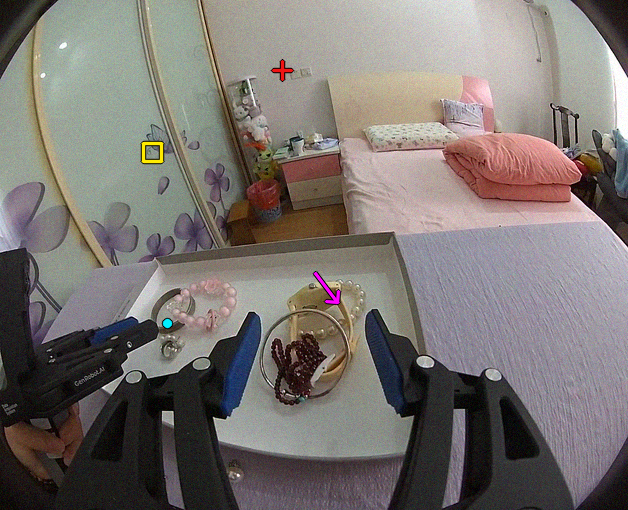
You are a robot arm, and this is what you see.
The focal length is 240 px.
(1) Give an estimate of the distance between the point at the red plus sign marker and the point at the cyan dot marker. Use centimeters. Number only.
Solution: 207.0
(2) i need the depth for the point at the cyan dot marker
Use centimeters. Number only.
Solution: 23.9
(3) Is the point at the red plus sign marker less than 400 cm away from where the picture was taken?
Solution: yes
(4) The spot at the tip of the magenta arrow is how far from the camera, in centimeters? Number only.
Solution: 19.6
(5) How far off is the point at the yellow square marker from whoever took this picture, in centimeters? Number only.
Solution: 97.3
